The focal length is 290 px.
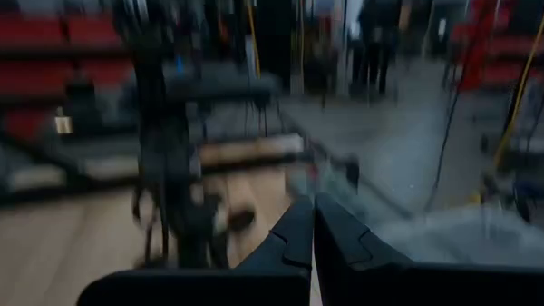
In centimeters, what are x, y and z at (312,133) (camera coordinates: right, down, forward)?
(47.2, -23.2, 344.5)

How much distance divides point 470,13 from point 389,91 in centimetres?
174.6

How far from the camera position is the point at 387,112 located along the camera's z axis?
4120mm

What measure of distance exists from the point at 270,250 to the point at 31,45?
2691mm

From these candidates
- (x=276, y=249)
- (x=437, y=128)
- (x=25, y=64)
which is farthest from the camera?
(x=437, y=128)

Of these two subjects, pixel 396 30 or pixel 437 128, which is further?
pixel 396 30

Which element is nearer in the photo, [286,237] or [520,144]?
[286,237]

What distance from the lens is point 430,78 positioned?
214.56 inches

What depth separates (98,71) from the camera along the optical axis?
2.236m

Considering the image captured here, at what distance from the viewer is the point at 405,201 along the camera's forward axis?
2.097m

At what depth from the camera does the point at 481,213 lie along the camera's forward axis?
32.7cm

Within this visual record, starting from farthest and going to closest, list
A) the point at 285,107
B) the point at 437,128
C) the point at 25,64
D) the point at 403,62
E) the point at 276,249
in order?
1. the point at 403,62
2. the point at 285,107
3. the point at 437,128
4. the point at 25,64
5. the point at 276,249

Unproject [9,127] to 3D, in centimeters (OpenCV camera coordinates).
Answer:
(-193.9, -18.7, 219.6)

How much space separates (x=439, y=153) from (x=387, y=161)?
1.911 feet

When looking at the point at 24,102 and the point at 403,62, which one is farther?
the point at 403,62

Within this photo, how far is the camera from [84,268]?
1.503 feet

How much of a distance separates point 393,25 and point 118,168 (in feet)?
15.495

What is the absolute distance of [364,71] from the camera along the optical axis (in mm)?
4633

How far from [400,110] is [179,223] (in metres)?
4.320

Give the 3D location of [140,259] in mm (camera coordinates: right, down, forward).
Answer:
(-211, 171, 475)

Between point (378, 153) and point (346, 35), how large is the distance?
2620 millimetres

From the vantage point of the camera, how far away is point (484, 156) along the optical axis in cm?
272.8

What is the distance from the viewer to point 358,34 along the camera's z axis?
453.0 cm
